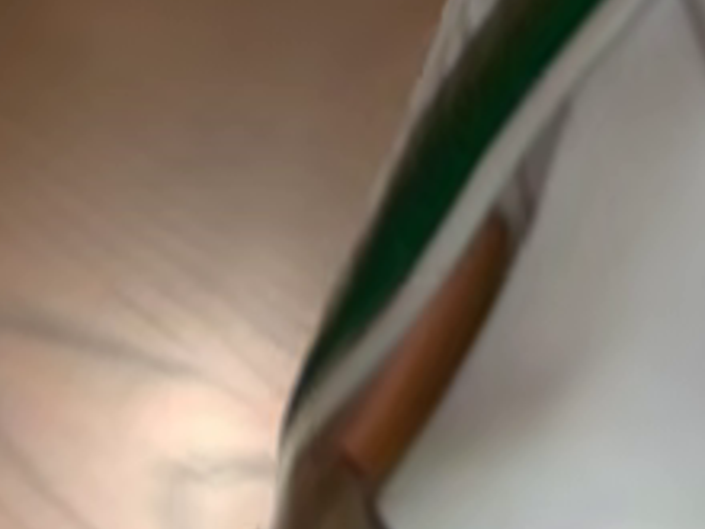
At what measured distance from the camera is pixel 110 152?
332mm

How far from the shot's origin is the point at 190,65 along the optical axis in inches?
12.69

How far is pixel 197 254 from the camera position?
330 mm

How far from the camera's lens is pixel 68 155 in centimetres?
33.5

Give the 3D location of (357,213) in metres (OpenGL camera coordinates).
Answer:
(0.001, 0.016, -0.317)

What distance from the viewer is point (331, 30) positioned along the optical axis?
31.1 cm

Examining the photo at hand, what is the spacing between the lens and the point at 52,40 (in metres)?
0.33

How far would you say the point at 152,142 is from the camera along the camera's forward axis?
328mm

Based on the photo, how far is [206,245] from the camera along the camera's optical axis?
32.8cm

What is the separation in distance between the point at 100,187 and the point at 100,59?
4.1 centimetres

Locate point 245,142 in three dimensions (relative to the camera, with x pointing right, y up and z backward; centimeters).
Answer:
(-3.4, 3.8, -32.1)

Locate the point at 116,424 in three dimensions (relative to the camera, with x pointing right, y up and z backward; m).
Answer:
(-0.078, -0.053, -0.344)

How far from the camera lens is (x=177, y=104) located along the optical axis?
0.33m
